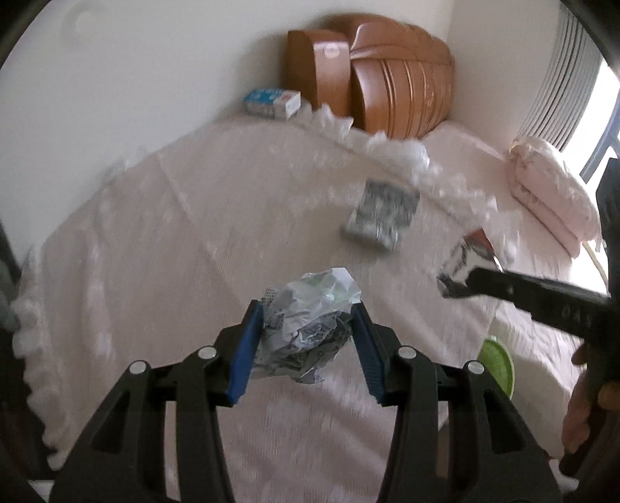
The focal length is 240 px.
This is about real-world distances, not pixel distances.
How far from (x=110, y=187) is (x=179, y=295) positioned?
28.0 centimetres

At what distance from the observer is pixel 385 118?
23.82 inches

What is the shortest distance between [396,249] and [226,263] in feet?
0.62

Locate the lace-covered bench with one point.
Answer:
(174, 240)

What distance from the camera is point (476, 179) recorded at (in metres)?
0.89

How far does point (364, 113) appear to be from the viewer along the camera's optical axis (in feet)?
1.73

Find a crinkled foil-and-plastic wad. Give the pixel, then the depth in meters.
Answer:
(310,317), 0.100 meters

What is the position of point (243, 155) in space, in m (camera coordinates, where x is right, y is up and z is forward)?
(-0.098, 0.154, 0.348)

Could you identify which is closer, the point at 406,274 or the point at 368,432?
the point at 368,432

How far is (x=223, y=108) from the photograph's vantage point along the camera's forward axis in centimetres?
41.1

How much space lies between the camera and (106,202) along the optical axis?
0.28 m

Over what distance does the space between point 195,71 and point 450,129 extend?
1482 millimetres

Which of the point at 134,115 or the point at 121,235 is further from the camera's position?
the point at 134,115

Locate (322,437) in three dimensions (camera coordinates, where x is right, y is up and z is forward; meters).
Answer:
(0.014, -0.151, 0.153)

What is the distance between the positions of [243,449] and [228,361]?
0.482ft

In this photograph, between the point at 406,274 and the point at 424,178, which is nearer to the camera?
the point at 406,274

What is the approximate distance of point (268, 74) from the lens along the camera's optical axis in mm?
423

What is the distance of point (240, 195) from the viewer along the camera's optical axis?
0.30 meters

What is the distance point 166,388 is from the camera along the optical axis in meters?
0.06
